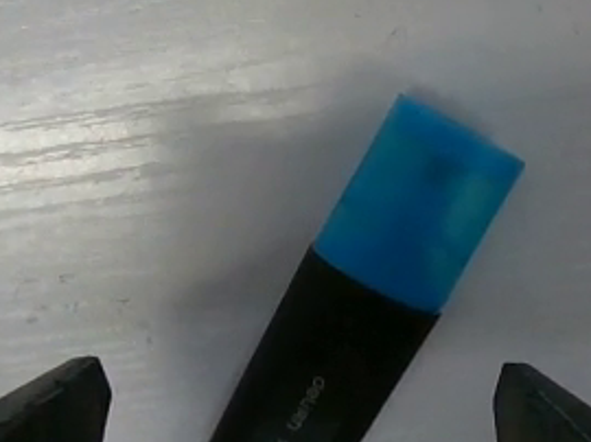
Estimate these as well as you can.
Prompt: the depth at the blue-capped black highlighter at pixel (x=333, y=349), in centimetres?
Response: 15.8 cm from the camera.

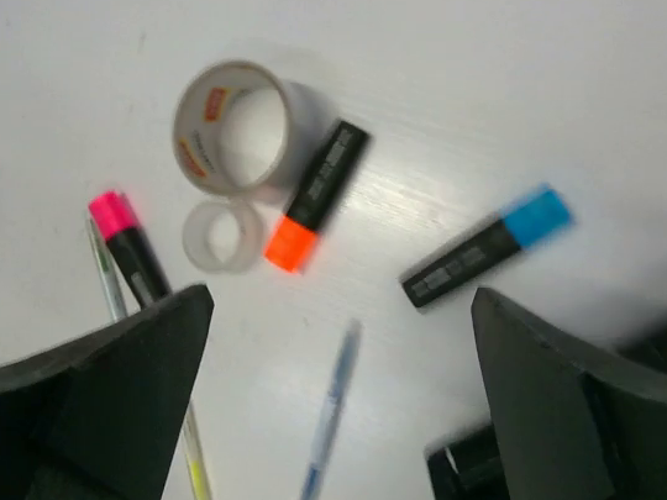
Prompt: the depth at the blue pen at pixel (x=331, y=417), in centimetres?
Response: 33.1 cm from the camera.

